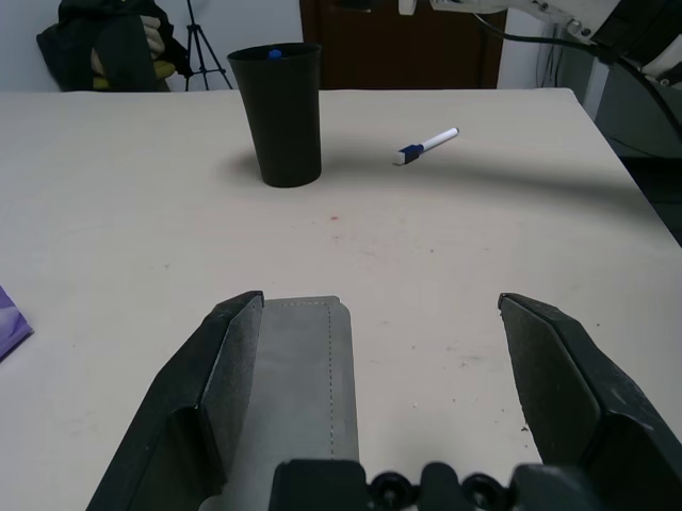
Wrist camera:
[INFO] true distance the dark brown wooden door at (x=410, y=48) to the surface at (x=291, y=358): 88.7 in
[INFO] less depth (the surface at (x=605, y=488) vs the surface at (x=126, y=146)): The surface at (x=605, y=488)
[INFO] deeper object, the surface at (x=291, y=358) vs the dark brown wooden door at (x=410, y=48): The dark brown wooden door at (x=410, y=48)
